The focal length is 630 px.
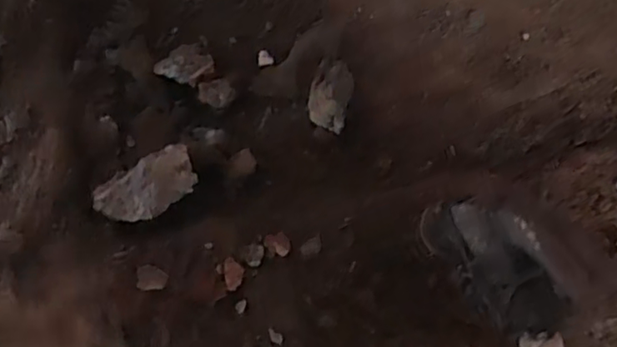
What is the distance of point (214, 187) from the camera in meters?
0.483

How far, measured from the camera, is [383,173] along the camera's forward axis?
48.4 cm

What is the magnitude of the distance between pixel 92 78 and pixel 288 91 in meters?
0.157

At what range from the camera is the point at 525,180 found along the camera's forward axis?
46.7 cm

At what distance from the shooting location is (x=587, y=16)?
528 millimetres

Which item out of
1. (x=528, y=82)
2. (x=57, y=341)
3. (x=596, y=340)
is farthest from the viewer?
(x=528, y=82)

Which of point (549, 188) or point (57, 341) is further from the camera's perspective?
point (549, 188)

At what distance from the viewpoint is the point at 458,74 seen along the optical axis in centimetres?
51.7

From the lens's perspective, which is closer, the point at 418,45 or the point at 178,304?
the point at 178,304

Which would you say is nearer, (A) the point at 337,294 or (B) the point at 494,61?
(A) the point at 337,294

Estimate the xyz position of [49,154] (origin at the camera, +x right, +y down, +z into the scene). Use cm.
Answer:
(-19.5, -1.4, 47.2)

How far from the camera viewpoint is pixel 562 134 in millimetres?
490

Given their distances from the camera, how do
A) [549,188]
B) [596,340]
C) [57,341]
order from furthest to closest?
[549,188]
[596,340]
[57,341]

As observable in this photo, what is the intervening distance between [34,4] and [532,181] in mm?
417

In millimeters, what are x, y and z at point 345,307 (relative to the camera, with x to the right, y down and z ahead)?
(26, 92, 432)

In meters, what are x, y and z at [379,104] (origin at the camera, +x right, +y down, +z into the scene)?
(0.057, -0.055, 0.504)

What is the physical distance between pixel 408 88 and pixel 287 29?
0.114 meters

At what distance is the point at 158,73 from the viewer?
0.506m

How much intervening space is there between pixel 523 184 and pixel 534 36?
0.141 metres

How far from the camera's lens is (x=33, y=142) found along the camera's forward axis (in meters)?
0.473

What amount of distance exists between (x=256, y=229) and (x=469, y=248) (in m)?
0.166

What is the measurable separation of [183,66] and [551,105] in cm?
29.7

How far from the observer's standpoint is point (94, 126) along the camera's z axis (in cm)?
48.9
